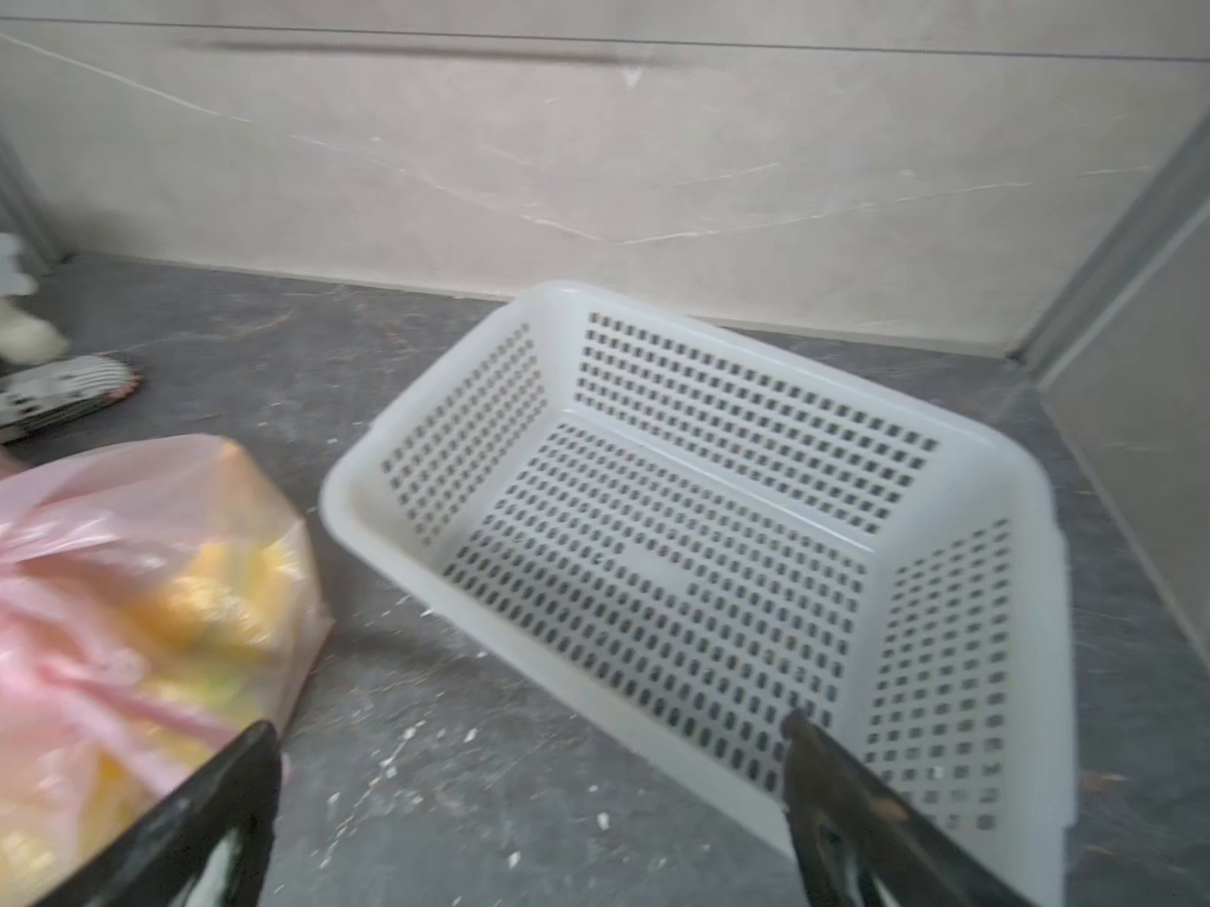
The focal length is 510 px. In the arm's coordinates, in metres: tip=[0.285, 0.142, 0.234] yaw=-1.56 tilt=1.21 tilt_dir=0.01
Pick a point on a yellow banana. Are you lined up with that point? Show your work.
Yellow banana: pixel (213, 604)
Where the gripper would land if it went straight down: (544, 878)
Gap right in the picture ≈ -0.169 m
Gap up in the picture ≈ 0.094 m
Picture right, in the arm's axes = (cos(yaw), sin(yaw)) = (cos(-1.56), sin(-1.56)) = (0.011, -1.000)
Picture up, in the arm's axes = (-sin(yaw), cos(yaw)) = (1.000, 0.011)
Move = gap right × picture right + gap up × picture up = -0.169 × (0.011, -1.000) + 0.094 × (1.000, 0.011) = (0.092, 0.170) m
New position = tip + move = (0.285, 0.142) + (0.092, 0.170) = (0.377, 0.312) m
Length of the move = √(0.092² + 0.170²) = 0.193 m
Lined up (within 0.02 m)? 0.193 ≥ 0.02, so no
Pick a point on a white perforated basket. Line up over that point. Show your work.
White perforated basket: pixel (705, 512)
Where the gripper would land if it went straight down: (544, 878)
Gap right in the picture ≈ 0.122 m
Gap up in the picture ≈ 0.208 m
Picture right, in the arm's axes = (cos(yaw), sin(yaw)) = (cos(-1.56), sin(-1.56)) = (0.011, -1.000)
Picture up, in the arm's axes = (-sin(yaw), cos(yaw)) = (1.000, 0.011)
Move = gap right × picture right + gap up × picture up = 0.122 × (0.011, -1.000) + 0.208 × (1.000, 0.011) = (0.209, -0.120) m
New position = tip + move = (0.285, 0.142) + (0.209, -0.120) = (0.494, 0.022) m
Length of the move = √(0.209² + (-0.120)²) = 0.241 m
Lined up already (within 0.02 m)? 0.241 ≥ 0.02, so no
